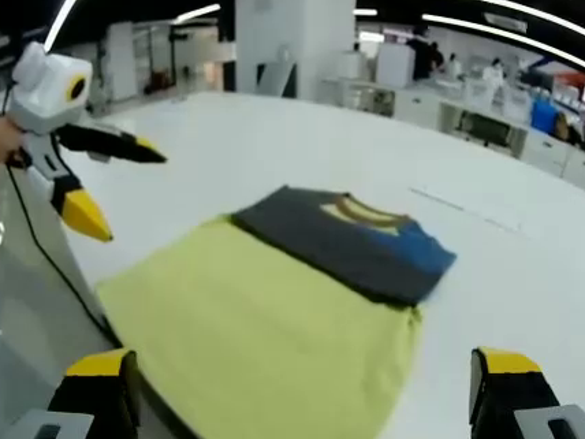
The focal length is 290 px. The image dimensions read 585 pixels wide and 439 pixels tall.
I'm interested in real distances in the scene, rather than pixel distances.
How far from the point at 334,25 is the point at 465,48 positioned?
429.9 cm

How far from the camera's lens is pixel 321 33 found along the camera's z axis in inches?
103.52

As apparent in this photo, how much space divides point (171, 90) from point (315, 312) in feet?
21.628

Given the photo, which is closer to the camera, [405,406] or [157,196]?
[405,406]

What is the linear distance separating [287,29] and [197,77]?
12.967ft

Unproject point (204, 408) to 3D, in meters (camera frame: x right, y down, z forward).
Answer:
(-0.081, 0.169, 0.212)

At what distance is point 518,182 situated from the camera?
2.172 feet

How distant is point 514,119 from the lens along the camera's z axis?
5.716 ft

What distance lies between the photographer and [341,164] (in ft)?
2.238

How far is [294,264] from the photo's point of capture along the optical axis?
0.382 meters

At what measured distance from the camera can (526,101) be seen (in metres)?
1.616

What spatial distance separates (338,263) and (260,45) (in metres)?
3.170

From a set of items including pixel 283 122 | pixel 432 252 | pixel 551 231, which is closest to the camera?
pixel 432 252

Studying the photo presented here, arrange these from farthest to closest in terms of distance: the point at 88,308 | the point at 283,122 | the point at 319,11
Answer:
the point at 319,11 > the point at 283,122 > the point at 88,308

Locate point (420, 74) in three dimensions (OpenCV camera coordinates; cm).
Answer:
(171.7, -198.9, 331.8)

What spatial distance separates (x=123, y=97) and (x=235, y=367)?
21.126 ft

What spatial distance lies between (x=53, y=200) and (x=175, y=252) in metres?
0.244

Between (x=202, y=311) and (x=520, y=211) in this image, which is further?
(x=520, y=211)

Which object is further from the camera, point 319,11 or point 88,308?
point 319,11

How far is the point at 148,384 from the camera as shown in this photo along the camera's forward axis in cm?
23.0

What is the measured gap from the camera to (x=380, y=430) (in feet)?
0.634

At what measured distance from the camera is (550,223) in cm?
47.8

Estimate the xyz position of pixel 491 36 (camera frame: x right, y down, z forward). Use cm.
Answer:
(428.3, -406.5, 425.8)
